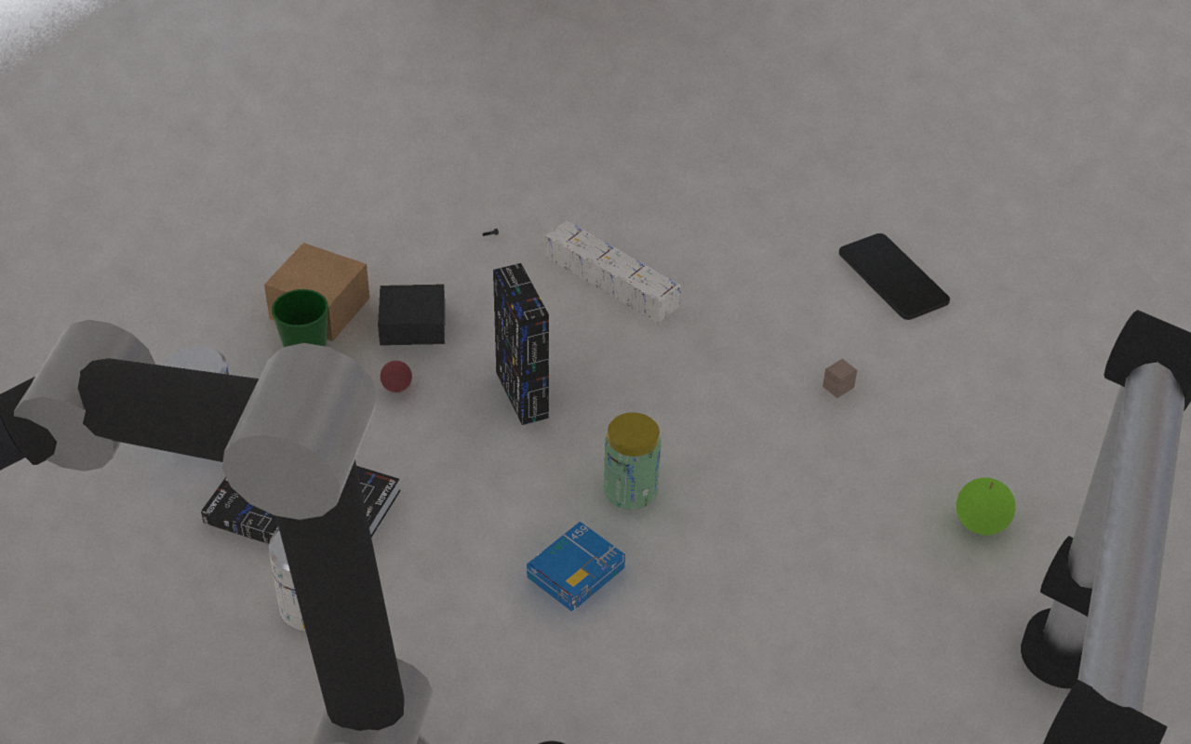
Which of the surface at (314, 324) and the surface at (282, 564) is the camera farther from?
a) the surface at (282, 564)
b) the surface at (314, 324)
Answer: b)
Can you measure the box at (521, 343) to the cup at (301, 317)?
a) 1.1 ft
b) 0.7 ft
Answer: a)
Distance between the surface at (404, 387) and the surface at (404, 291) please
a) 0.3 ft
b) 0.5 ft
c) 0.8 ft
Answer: b)
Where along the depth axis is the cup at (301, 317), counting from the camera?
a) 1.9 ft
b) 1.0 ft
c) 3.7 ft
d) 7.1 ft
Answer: d)
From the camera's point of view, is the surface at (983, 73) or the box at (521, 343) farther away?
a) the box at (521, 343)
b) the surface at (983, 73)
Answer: b)
